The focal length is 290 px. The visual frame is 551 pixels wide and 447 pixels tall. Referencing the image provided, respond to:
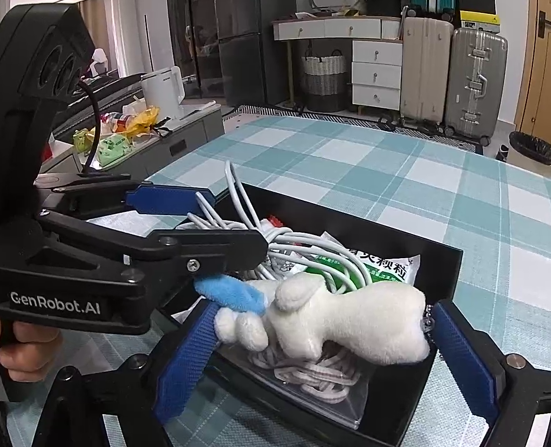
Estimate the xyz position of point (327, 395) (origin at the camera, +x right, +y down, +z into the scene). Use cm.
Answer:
(2.0, 7.5, 10.6)

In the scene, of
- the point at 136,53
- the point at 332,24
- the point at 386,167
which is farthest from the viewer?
the point at 136,53

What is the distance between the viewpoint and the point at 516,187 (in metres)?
0.295

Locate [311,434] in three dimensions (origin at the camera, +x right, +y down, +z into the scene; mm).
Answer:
(14, 118, 126)

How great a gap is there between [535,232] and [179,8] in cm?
317.5

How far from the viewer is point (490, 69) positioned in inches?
42.36

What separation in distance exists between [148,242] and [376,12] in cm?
196.5

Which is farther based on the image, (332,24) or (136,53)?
(136,53)

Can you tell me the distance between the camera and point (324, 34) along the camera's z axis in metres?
1.601

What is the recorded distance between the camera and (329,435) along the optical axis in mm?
101

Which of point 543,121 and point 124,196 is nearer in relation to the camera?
point 124,196

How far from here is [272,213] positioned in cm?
21.6

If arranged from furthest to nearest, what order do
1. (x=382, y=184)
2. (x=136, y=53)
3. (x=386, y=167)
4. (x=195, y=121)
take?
(x=136, y=53), (x=195, y=121), (x=386, y=167), (x=382, y=184)

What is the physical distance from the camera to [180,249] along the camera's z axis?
10.1cm

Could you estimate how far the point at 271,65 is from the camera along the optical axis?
6.586ft

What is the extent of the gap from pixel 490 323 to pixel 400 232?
116 mm

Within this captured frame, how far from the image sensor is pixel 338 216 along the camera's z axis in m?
0.179

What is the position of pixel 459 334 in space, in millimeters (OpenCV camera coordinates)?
(59, 37, 74)

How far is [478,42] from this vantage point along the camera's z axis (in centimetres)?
103.0

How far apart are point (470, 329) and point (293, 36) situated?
7.110 feet

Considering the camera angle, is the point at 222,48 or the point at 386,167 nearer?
the point at 386,167

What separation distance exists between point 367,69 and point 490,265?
5.840ft
